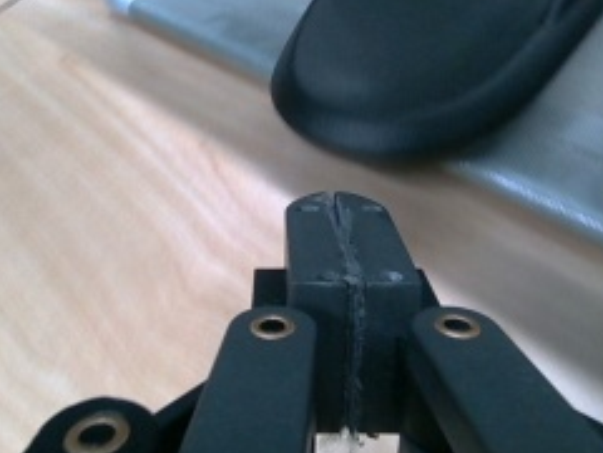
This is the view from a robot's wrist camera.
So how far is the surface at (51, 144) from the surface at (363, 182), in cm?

Roughly 14.5 centimetres in a straight line.

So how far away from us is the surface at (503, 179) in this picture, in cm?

Close to 17.5 centimetres.

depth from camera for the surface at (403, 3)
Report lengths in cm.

Close to 18.7 centimetres.

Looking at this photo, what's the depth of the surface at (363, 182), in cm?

Its depth is about 19.5 centimetres.

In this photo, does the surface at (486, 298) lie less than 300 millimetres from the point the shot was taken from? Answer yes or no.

yes

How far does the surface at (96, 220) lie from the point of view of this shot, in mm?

Looks like 211 millimetres.

